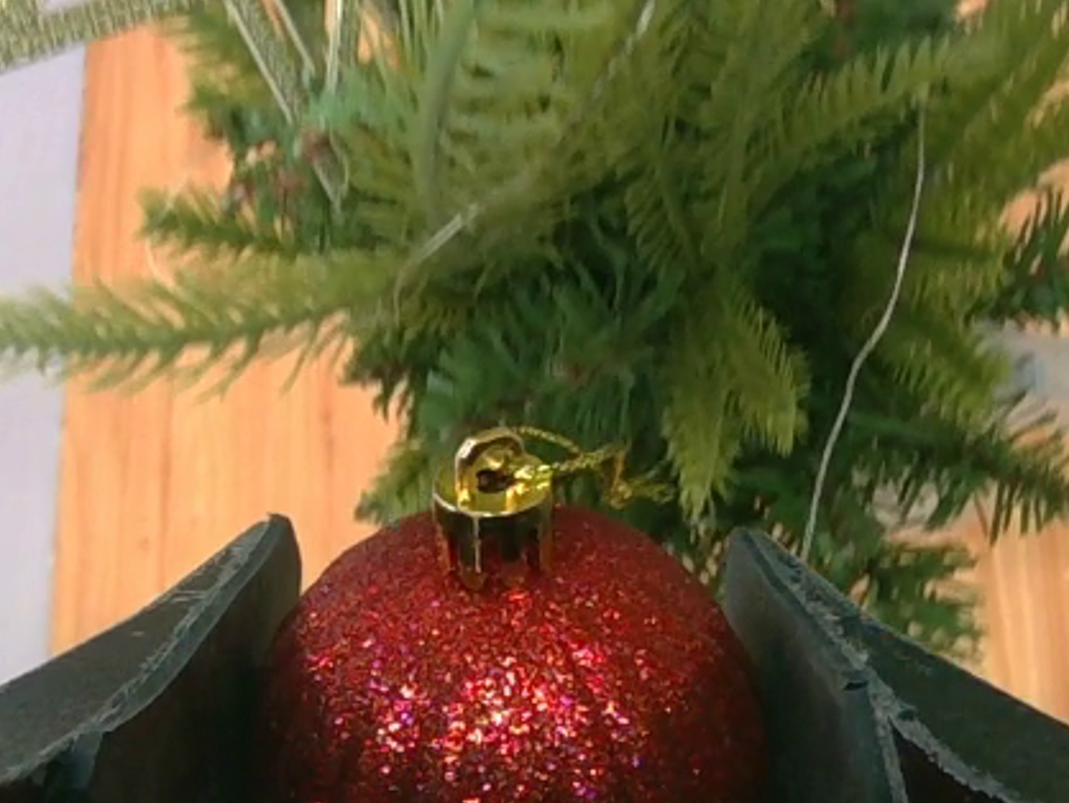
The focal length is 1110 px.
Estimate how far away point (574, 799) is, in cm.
9.8
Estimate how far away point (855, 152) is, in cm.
20.3
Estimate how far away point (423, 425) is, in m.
0.21
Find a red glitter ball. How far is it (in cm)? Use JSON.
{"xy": [505, 791], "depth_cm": 9.8}
